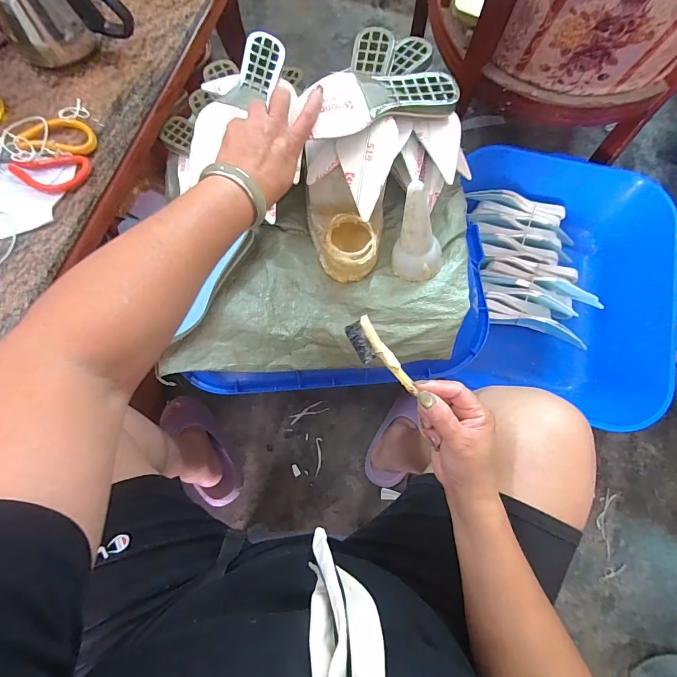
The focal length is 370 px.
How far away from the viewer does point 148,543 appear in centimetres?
38.8

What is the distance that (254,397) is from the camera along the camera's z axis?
0.890 meters

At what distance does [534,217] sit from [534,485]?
75.4cm

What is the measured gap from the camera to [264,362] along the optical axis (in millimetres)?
558

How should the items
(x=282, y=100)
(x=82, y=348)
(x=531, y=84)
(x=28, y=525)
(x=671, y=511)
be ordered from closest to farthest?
(x=28, y=525) → (x=82, y=348) → (x=282, y=100) → (x=531, y=84) → (x=671, y=511)

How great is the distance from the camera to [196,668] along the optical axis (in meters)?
0.183

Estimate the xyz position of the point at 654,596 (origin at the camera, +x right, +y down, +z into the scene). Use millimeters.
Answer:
(687, 561, 807)

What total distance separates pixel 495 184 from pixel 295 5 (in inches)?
34.68

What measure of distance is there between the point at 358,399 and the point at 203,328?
45.4cm

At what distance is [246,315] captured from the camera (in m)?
0.527

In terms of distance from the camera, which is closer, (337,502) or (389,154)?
(389,154)

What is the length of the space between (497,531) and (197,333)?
44.6 centimetres

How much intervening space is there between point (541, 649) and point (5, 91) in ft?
3.041

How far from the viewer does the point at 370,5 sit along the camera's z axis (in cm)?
120.8

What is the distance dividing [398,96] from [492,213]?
58.3cm

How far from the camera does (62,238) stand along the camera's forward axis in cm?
48.6

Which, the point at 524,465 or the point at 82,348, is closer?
the point at 82,348

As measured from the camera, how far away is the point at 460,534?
377 millimetres

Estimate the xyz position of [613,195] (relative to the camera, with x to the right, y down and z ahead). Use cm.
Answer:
(65.4, -33.8, 88.2)

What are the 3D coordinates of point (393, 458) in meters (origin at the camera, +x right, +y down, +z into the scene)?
(0.116, 0.255, 0.787)

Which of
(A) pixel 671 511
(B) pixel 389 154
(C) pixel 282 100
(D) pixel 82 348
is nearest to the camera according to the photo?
(D) pixel 82 348

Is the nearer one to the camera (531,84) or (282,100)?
(282,100)

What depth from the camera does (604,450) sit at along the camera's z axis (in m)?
0.888
